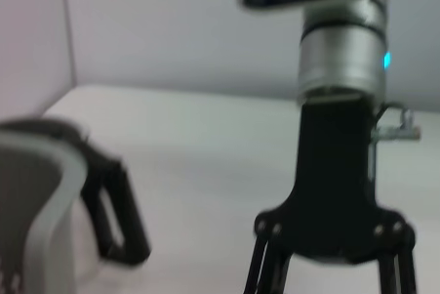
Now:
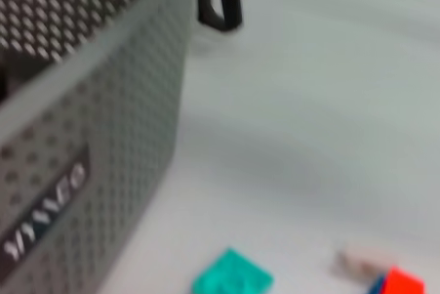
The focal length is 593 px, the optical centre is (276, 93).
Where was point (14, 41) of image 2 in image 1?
out of view
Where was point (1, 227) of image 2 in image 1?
out of view
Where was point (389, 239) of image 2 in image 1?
out of view
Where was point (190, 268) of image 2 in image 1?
out of view
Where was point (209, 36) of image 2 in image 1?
[116, 269]
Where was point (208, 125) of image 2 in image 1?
out of view
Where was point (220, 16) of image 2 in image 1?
[125, 246]
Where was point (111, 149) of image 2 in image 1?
out of view
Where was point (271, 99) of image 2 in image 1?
out of view
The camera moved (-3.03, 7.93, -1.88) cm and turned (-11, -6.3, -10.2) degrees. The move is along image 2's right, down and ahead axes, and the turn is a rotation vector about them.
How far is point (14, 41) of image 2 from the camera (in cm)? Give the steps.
Same point in image 1: out of view, so can't triangulate
Depth by eye ≈ 41.1 cm
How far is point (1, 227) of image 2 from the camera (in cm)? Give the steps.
Same point in image 1: out of view, so can't triangulate
Depth by eye ≈ 18.9 cm
